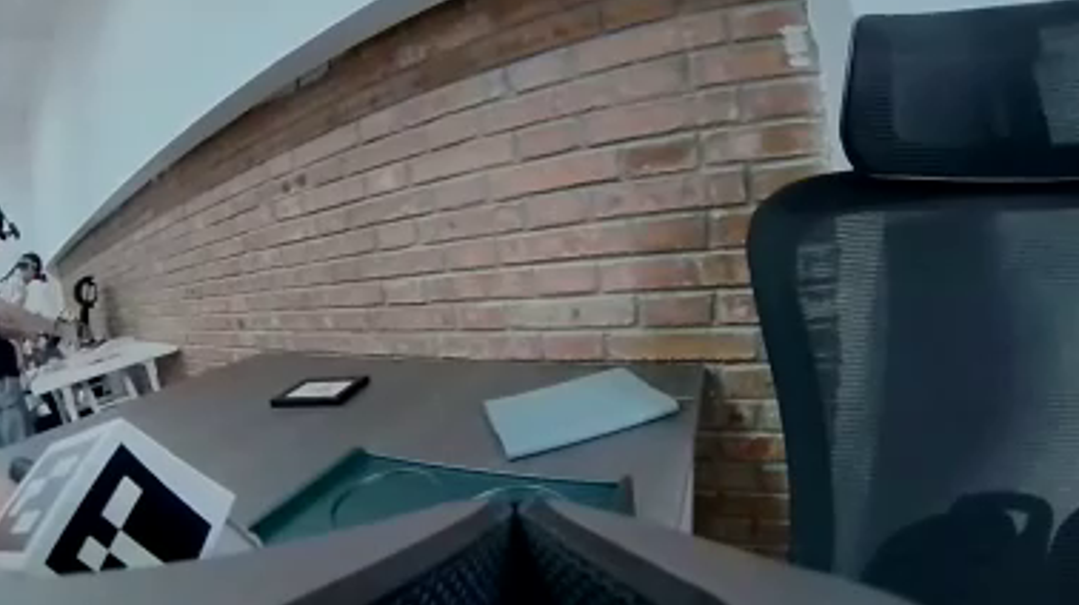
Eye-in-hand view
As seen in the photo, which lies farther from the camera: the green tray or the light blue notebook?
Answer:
The light blue notebook
